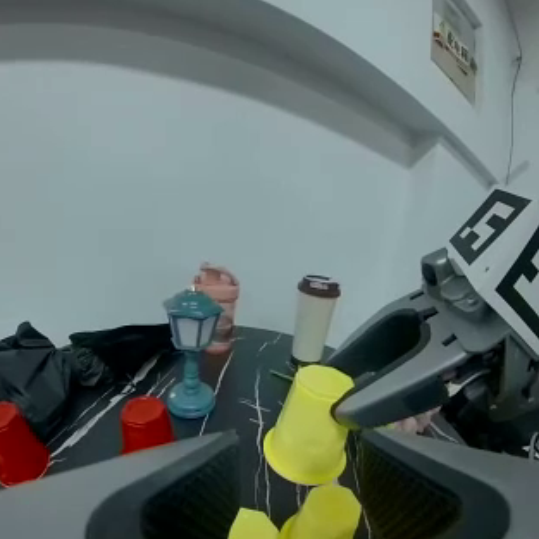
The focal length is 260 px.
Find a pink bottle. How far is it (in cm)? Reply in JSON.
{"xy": [216, 283], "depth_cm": 51.3}
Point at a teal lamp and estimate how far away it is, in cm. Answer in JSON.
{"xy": [193, 312], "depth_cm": 30.9}
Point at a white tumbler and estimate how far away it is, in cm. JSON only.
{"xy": [319, 291], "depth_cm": 49.7}
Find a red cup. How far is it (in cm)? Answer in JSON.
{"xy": [143, 421], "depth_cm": 23.6}
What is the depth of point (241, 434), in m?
0.340
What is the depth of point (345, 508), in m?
0.183
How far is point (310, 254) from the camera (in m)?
0.821
